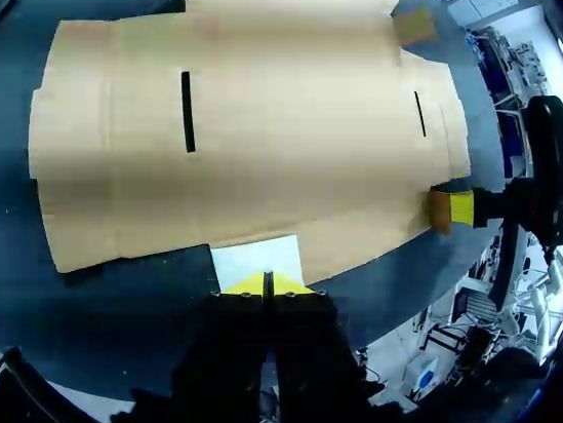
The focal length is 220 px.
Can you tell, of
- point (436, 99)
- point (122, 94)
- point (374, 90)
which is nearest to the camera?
point (122, 94)

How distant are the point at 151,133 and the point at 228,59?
0.060 metres

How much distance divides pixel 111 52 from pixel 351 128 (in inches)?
6.26

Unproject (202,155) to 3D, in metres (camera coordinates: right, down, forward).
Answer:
(-0.038, -0.027, 0.098)

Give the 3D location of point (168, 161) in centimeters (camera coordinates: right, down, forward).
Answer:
(-5.4, -2.3, 9.2)

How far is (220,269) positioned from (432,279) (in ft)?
0.684

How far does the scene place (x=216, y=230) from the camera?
0.103 metres

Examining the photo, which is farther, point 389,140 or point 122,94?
point 389,140

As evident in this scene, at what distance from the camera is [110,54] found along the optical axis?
69 millimetres

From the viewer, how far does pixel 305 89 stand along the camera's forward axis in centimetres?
11.4

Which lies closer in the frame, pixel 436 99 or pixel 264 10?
pixel 264 10

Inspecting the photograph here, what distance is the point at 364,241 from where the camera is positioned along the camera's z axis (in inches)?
5.24

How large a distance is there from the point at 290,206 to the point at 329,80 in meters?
0.086

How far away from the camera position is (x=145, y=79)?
0.082 metres

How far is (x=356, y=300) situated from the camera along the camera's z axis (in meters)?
0.140

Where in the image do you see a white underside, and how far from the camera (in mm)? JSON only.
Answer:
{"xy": [257, 258], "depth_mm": 110}

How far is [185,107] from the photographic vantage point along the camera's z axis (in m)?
0.092

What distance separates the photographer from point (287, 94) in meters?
0.111
